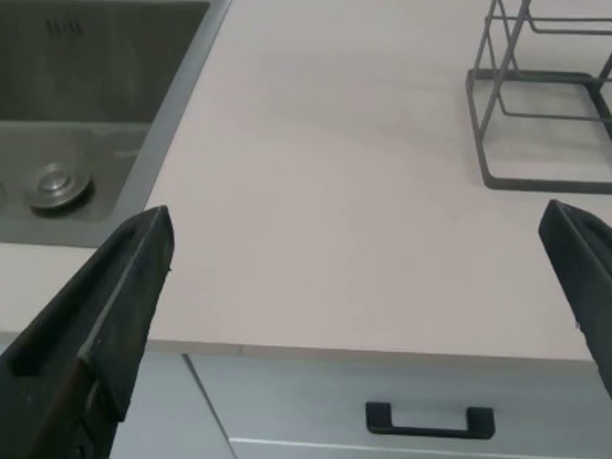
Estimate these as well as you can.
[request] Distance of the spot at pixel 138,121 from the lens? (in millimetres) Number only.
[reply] 655
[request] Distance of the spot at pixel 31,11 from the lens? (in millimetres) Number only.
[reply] 574
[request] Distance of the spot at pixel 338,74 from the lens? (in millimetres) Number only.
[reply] 441
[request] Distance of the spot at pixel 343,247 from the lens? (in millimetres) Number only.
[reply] 314
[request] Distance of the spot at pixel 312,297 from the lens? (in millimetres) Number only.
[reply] 290
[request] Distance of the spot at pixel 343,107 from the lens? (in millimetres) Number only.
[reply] 409
